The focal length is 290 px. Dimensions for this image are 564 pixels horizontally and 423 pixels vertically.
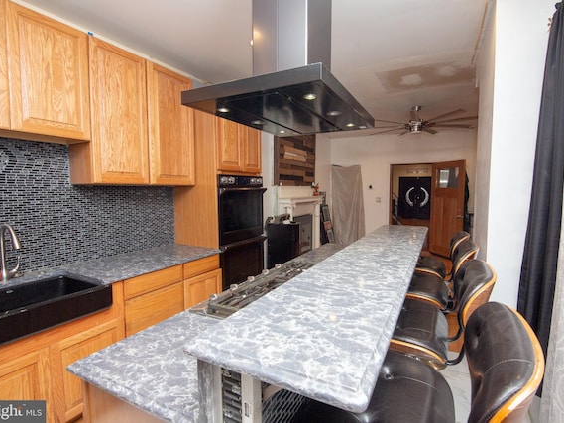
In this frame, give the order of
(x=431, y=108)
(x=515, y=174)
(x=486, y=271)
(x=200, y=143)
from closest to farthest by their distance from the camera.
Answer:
(x=486, y=271)
(x=515, y=174)
(x=200, y=143)
(x=431, y=108)

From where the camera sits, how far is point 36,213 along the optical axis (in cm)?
197

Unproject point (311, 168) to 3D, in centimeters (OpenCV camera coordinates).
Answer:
(54, -77, 511)

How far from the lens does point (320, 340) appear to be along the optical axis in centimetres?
60

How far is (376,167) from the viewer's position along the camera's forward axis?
589 cm

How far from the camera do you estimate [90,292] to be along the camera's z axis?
1.69 m

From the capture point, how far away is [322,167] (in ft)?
19.3

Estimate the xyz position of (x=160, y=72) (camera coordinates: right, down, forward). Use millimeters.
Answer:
(-994, -1138, 2393)

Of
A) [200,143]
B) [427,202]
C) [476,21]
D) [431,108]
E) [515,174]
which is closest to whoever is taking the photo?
[515,174]

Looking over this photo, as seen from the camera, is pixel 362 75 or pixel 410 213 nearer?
pixel 362 75

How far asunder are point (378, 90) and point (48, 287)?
11.8 feet

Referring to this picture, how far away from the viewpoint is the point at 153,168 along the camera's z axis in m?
2.36

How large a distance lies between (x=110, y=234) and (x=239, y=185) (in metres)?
1.16

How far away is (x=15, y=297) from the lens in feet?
5.69

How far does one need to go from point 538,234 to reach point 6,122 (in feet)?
9.49

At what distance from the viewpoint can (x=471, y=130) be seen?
4.88 meters

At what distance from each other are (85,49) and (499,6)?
255 cm

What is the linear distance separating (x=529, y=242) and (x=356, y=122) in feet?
3.82

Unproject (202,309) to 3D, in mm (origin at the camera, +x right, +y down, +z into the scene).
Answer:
(-354, 442, 1306)

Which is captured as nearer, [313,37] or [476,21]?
[313,37]

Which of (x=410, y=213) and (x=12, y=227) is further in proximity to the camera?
(x=410, y=213)

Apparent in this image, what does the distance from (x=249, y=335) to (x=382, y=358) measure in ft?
0.92

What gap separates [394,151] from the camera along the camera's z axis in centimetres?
568
